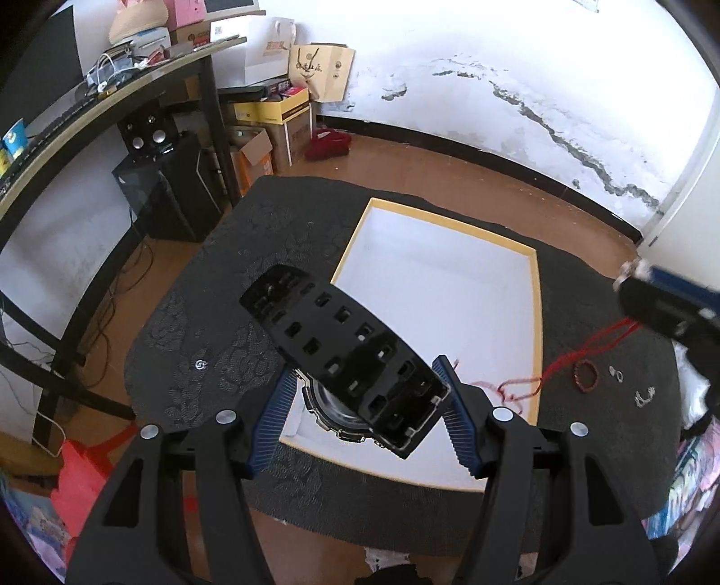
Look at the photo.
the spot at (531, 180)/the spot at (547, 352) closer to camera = The spot at (547, 352)
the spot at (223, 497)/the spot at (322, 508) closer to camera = The spot at (223, 497)
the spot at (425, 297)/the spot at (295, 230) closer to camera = The spot at (425, 297)
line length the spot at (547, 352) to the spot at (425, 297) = 23 cm
